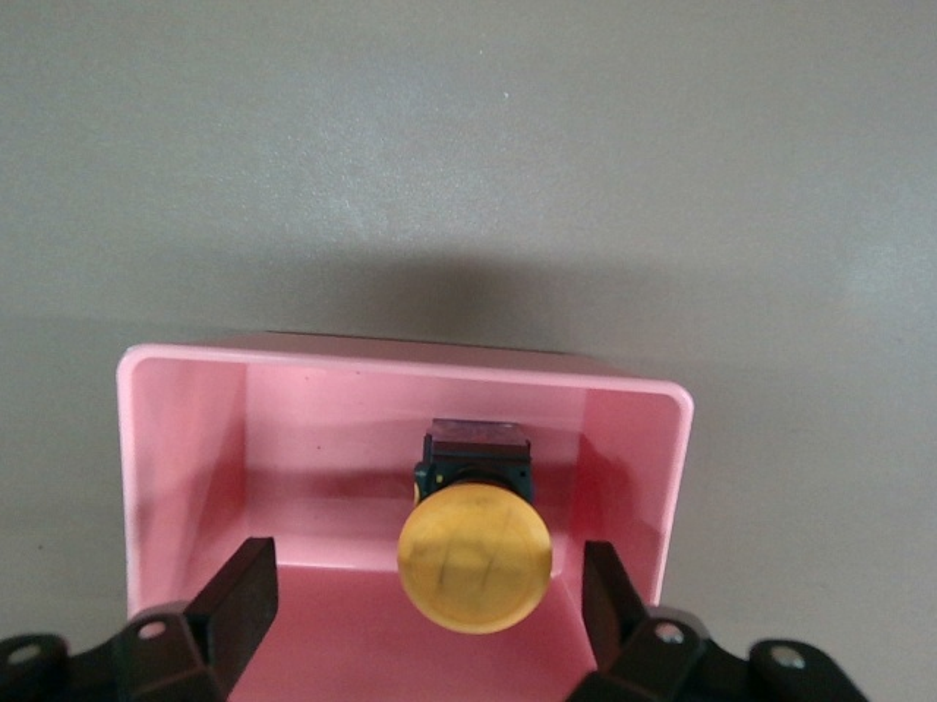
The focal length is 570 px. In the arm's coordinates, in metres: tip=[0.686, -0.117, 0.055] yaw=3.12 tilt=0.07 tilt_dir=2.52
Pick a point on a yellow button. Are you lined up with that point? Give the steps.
Yellow button: pixel (473, 549)
Spot straight below the gripper: (434, 559)
Offset right in the picture ≈ 0.010 m
Offset up in the picture ≈ 0.015 m
Picture right, in the arm's axes = (cos(yaw), sin(yaw)) = (cos(3.12), sin(3.12)) = (-1.000, 0.022)
Picture up, in the arm's axes = (-sin(yaw), cos(yaw)) = (-0.022, -1.000)
Move = offset right * picture right + offset up * picture up = 0.010 * (-1.000, 0.022) + 0.015 * (-0.022, -1.000) = (-0.010, -0.015) m
Target = tip + move = (0.686, -0.117) + (-0.010, -0.015) = (0.676, -0.132) m
Length of the move = sqrt((-0.010)^2 + (-0.015)^2) = 0.018 m
Lined up (within 0.02 m)? 0.018 < 0.02, so yes
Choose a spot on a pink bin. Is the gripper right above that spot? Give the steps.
Pink bin: pixel (284, 438)
Spot straight below the gripper: (434, 559)
Offset right in the picture ≈ -0.055 m
Offset up in the picture ≈ 0.021 m
Picture right, in the arm's axes = (cos(yaw), sin(yaw)) = (cos(3.12), sin(3.12)) = (-1.000, 0.022)
Picture up, in the arm's axes = (-sin(yaw), cos(yaw)) = (-0.022, -1.000)
Move = offset right * picture right + offset up * picture up = -0.055 * (-1.000, 0.022) + 0.021 * (-0.022, -1.000) = (0.055, -0.022) m
Target = tip + move = (0.686, -0.117) + (0.055, -0.022) = (0.741, -0.139) m
Length of the move = sqrt(0.055^2 + (-0.022)^2) = 0.059 m
Lined up (within 0.02 m)? 0.059 >= 0.02, so no
